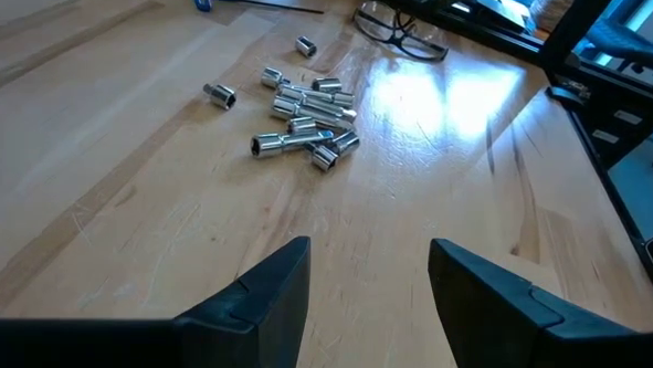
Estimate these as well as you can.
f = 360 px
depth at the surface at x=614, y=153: 65.5 cm
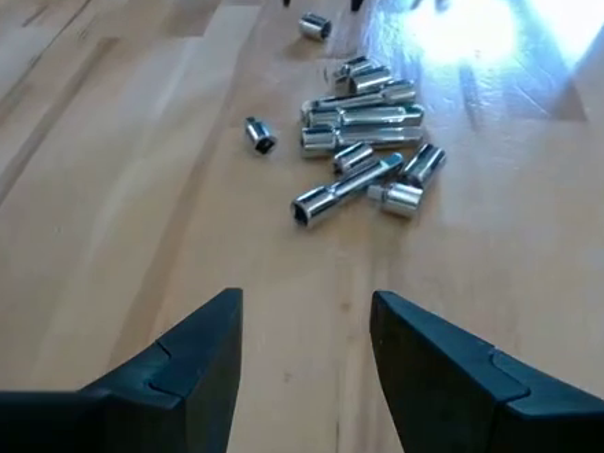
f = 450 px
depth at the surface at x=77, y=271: 21.7 cm
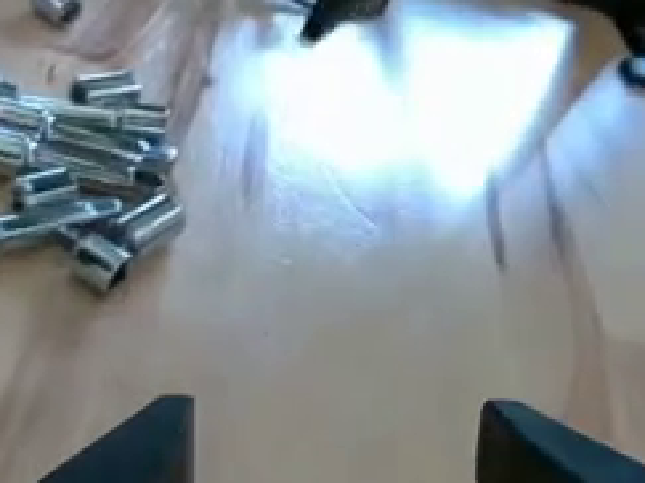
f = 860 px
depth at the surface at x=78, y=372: 24.9 cm
